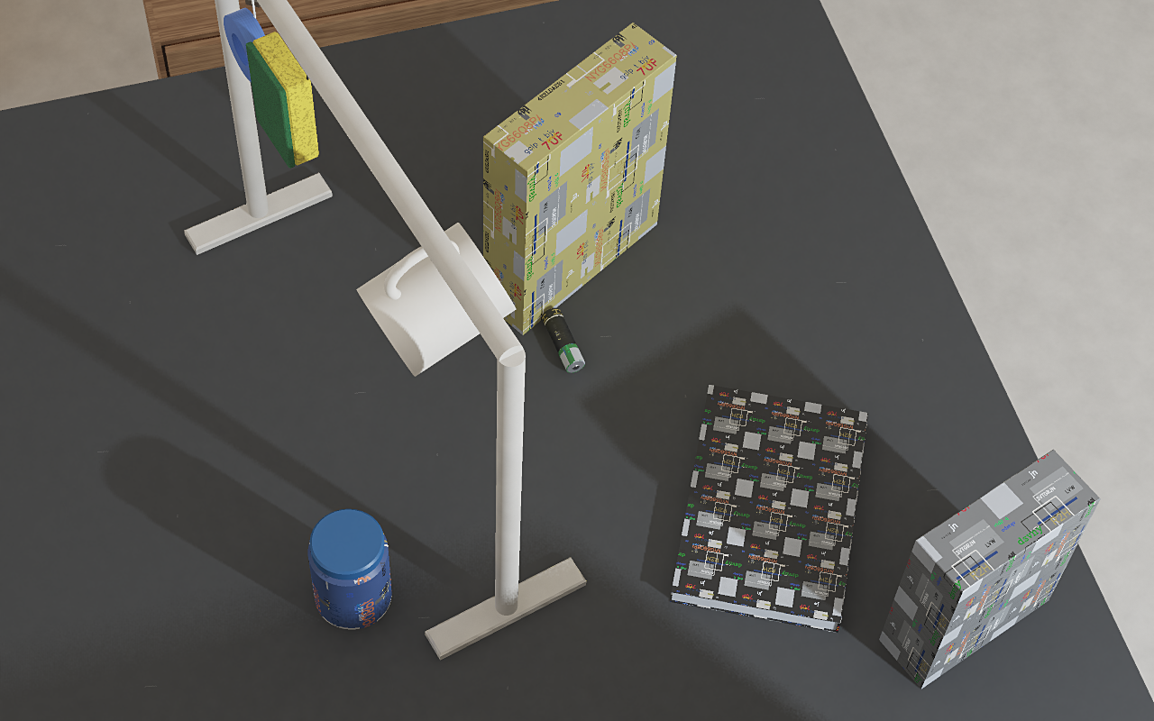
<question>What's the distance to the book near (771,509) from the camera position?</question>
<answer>~2.05 meters</answer>
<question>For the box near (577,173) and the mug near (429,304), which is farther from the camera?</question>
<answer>The box</answer>
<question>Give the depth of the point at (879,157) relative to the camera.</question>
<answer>~2.32 meters</answer>
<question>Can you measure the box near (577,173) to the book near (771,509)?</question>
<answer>~0.38 meters</answer>
